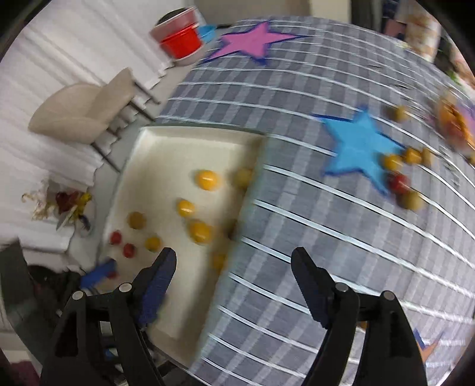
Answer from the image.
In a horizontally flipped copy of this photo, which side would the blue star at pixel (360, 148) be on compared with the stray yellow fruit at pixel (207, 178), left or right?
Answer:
left
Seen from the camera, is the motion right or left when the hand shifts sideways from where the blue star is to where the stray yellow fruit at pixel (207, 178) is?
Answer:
left
